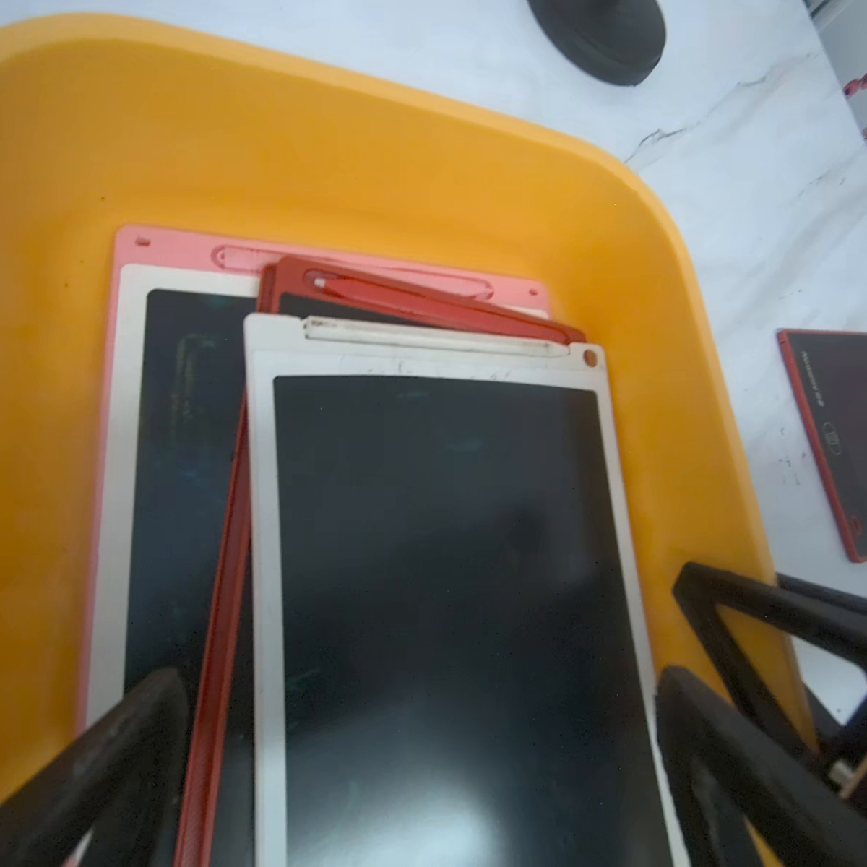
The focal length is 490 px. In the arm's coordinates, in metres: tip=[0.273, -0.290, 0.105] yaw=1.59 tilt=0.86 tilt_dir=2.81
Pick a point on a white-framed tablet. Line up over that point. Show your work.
White-framed tablet: at (423, 760)
Spot straight below the gripper: (350, 662)
Error right in the picture ≈ 0.024 m
Error up in the picture ≈ -0.026 m
Picture right, in the arm's axes = (cos(yaw), sin(yaw)) = (cos(1.59), sin(1.59)) = (-0.019, 1.000)
Picture up, in the arm's axes = (-sin(yaw), cos(yaw)) = (-1.000, -0.019)
Move = error right × picture right + error up × picture up = 0.024 × (-0.019, 1.000) + (-0.026) × (-1.000, -0.019) = (0.026, 0.024) m
Target = tip + move = (0.273, -0.290) + (0.026, 0.024) = (0.299, -0.266) m
Distance to move = √(0.026² + 0.024²) = 0.035 m
Lined up before the move (within 0.02 m)? 0.035 ≥ 0.02, so no
